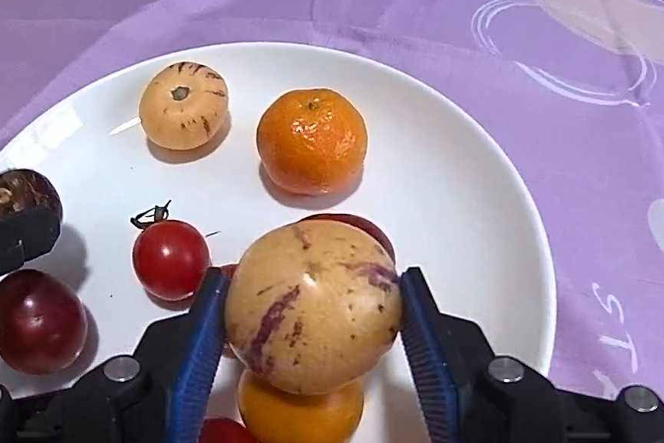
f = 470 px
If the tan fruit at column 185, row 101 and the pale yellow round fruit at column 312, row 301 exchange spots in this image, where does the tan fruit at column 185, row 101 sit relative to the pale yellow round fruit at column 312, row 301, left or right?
right
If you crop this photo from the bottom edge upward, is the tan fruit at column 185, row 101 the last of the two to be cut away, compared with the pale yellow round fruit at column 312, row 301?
yes
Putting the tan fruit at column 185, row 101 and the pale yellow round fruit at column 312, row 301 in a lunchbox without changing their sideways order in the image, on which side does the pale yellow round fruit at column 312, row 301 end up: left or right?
right
